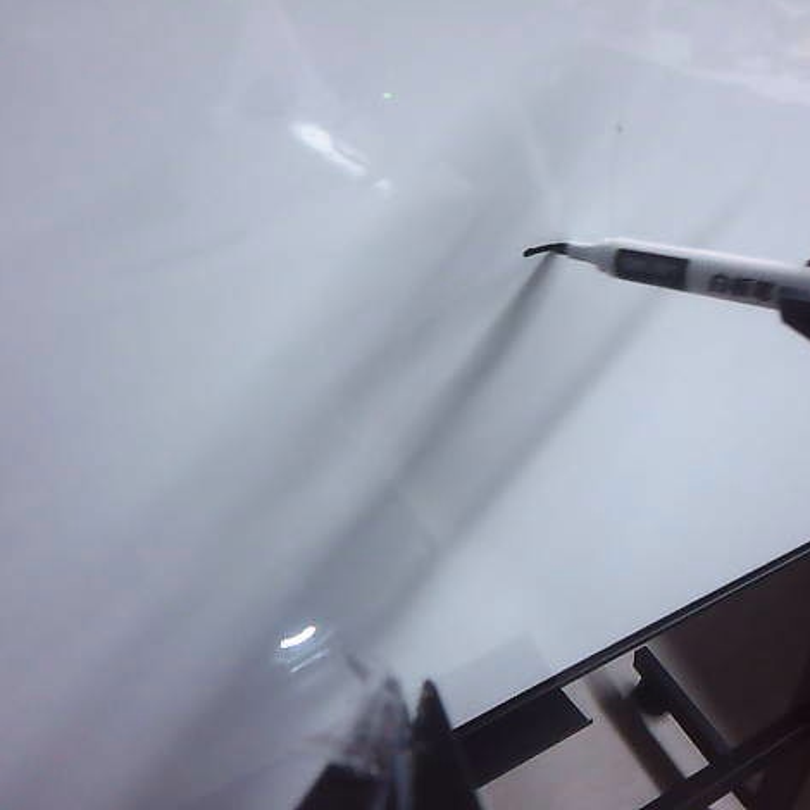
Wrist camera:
how far is the pen seen at (x=709, y=273) away from the gripper tips
Reply in plain English. Answer: Straight-line range from the fingertips to the pen seen at (x=709, y=273): 20.0 centimetres.
